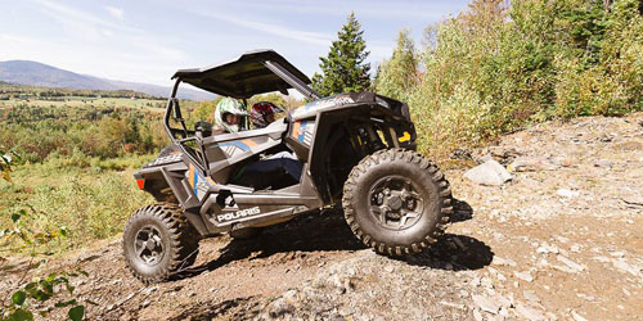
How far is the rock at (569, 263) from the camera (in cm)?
312.9
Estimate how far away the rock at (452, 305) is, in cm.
248.2
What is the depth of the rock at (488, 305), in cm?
248.8
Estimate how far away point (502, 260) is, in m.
3.166
